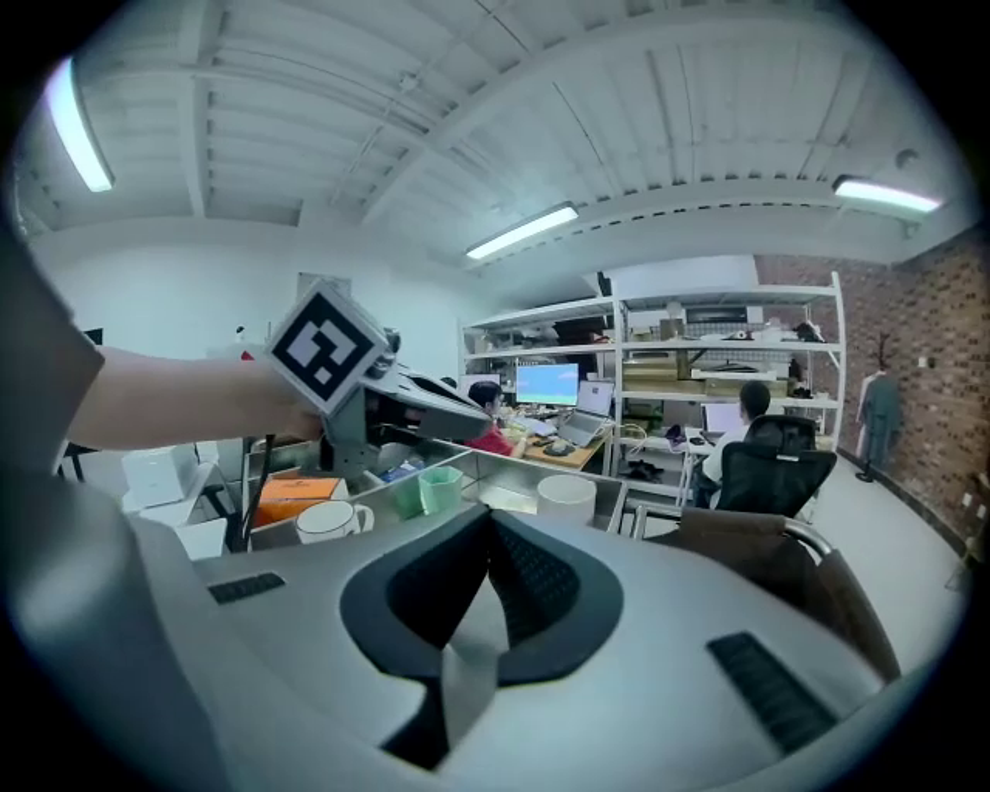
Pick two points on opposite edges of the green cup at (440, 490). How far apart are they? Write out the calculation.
Actual size ≈ 6.9 cm
Edge pixels: (418, 490), (461, 490)
Size in the image = 461 - 418 = 43 px
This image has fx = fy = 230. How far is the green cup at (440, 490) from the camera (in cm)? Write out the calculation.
Depth = focal length × actual size / size in the image = 230 × 6.9 / 43 = 36.9 cm
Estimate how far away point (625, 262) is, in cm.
222.1
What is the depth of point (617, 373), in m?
1.853
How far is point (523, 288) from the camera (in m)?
3.288
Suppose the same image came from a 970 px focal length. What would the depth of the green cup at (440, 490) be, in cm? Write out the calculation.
Depth = focal length × actual size / size in the image = 970 × 6.9 / 43 = 155.7 cm
